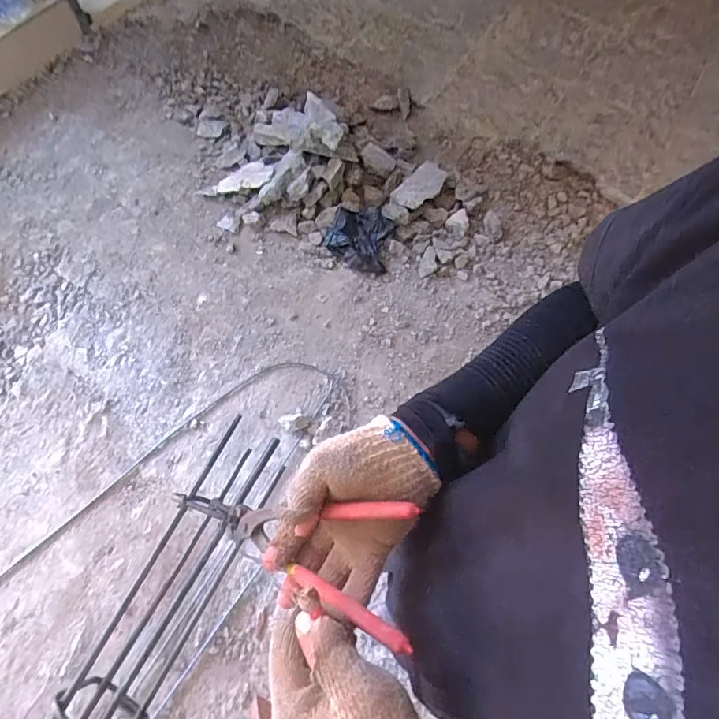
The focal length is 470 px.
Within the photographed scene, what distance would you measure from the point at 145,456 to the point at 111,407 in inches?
8.10

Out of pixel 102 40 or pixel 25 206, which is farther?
pixel 102 40

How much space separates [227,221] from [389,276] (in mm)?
673

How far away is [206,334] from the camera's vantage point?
164.7cm

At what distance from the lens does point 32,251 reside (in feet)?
5.710

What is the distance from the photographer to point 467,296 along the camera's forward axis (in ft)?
5.796

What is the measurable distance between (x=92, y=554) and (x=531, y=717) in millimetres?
1454

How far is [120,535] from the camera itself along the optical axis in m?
1.375

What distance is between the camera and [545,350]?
14.92 inches

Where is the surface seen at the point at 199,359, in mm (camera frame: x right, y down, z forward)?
(-549, 1, 1605)

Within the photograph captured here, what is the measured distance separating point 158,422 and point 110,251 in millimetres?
717

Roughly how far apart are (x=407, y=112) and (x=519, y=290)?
98.3 cm

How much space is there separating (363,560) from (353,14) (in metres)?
2.682

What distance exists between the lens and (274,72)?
2130 mm

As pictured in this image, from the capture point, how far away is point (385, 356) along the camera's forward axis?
1656 mm

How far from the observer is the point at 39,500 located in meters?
1.415

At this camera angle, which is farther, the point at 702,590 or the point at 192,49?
the point at 192,49

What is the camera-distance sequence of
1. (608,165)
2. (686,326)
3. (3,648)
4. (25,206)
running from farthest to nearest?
(608,165) > (25,206) > (3,648) > (686,326)

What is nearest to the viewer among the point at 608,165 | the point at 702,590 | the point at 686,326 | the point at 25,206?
the point at 702,590

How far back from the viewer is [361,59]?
7.423 feet

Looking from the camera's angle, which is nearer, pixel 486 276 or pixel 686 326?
pixel 686 326

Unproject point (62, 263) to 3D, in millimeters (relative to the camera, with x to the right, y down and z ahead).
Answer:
(-1102, -355, 1731)

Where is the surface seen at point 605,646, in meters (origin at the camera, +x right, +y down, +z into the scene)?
(0.110, 0.129, 0.209)
